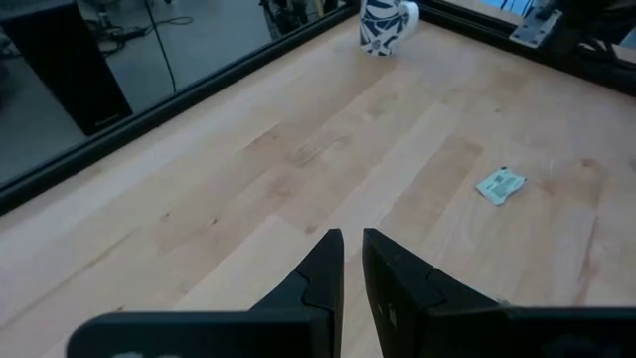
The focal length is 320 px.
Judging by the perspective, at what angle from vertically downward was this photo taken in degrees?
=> 40
